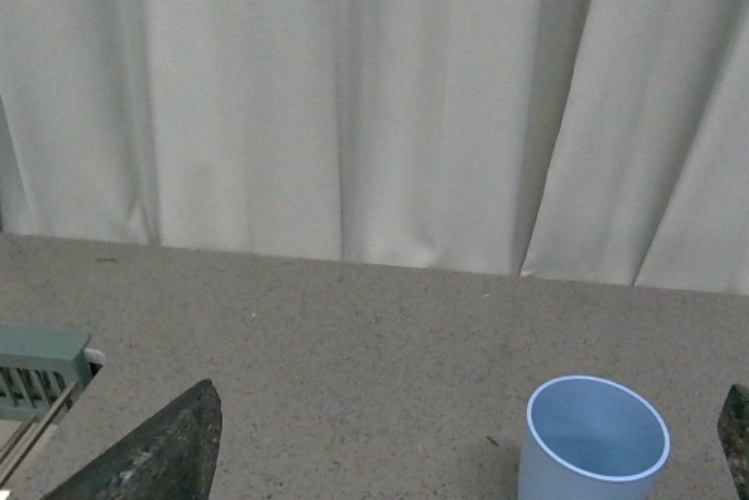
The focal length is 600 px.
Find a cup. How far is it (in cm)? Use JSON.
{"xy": [596, 448], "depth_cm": 38.8}
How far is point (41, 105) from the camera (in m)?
0.588
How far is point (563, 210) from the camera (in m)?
0.612
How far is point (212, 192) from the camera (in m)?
0.636
